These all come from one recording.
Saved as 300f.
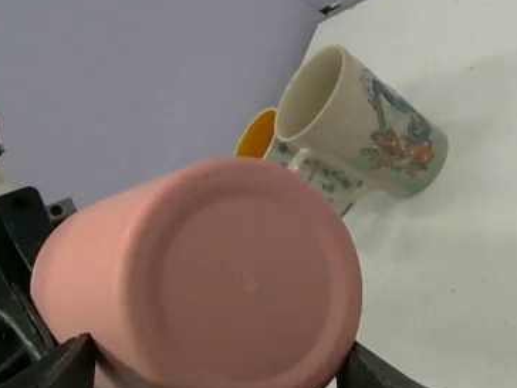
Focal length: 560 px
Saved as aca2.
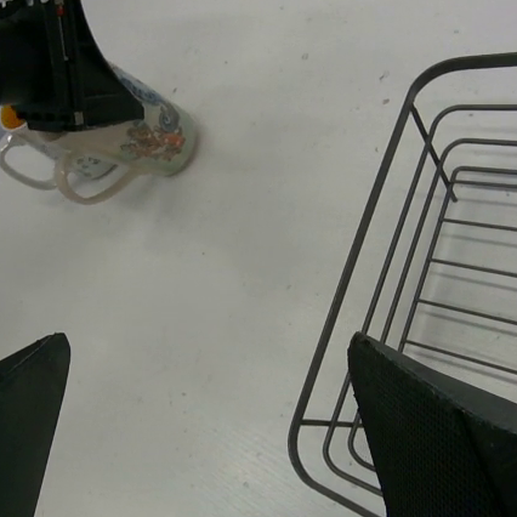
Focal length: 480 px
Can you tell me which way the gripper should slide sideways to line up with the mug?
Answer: left
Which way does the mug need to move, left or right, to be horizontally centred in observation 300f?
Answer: left
